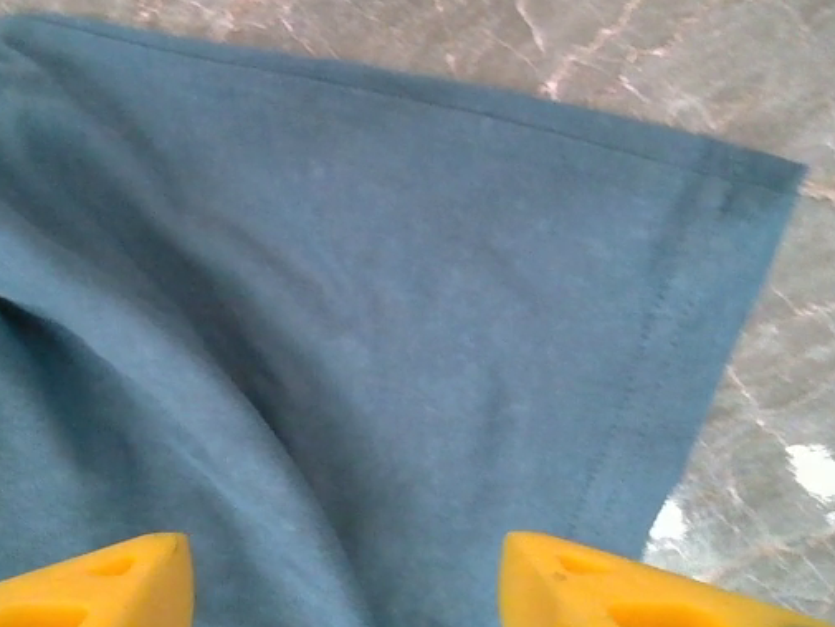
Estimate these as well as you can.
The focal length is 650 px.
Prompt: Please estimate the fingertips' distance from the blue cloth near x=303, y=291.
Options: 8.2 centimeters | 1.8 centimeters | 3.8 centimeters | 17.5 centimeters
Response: 8.2 centimeters

